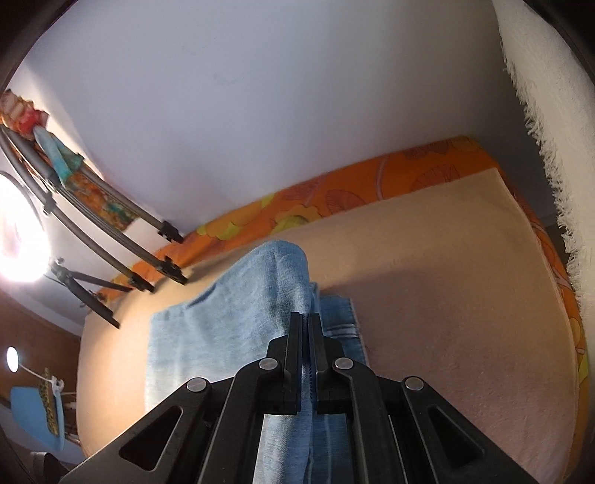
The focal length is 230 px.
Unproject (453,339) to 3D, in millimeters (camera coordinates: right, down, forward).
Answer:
(117, 62, 140)

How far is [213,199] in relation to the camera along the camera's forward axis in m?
0.341

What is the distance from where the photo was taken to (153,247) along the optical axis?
41.2 centimetres

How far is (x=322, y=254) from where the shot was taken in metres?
0.243

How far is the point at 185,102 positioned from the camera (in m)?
0.218

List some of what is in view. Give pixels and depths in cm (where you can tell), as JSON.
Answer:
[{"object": "bright ring light", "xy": [19, 238]}, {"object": "orange flowered sheet", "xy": [335, 194], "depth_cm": 28.8}, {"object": "pants", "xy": [238, 317]}, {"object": "white fringed cloth", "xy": [550, 112]}, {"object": "beige blanket", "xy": [465, 317], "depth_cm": 14.4}]

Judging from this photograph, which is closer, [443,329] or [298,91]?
[443,329]

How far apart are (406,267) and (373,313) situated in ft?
0.165

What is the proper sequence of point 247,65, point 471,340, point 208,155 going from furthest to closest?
point 208,155
point 247,65
point 471,340

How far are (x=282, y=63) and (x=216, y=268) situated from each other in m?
0.279

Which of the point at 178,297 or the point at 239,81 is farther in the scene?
the point at 178,297

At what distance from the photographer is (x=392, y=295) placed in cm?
18.1

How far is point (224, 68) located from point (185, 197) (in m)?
0.209

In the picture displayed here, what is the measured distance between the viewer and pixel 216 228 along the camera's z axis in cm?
36.0

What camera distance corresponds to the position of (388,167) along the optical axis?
0.270 m

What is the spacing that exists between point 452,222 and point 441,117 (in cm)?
16.4

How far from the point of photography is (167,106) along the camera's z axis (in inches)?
8.52

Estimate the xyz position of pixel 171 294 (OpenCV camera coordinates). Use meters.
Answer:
(-0.205, 0.060, 0.331)
